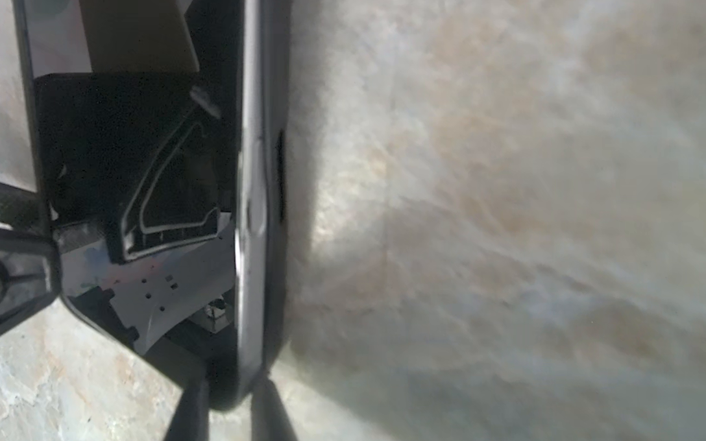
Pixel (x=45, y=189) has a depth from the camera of 3.8 in.
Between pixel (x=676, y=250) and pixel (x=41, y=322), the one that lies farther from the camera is pixel (x=41, y=322).
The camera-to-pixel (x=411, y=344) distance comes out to 3.8 in.
